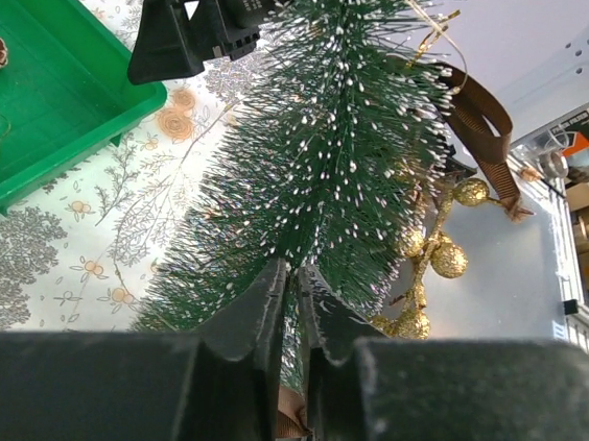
Of point (52, 69) and point (282, 235), the lower depth value goes to point (282, 235).
Point (507, 377) and point (497, 289) are 757 millimetres apart.
The z-distance from the camera to point (5, 68) is 398 millimetres.
The distance from the camera to point (385, 78) comes out to 143 millimetres.
Compared with point (507, 377), point (497, 289) is farther from the lens by 670 millimetres.
Point (63, 194) appears at a camera distance of 385 millimetres.
Taking depth into account, point (52, 69) and point (63, 194) are 143 millimetres apart.
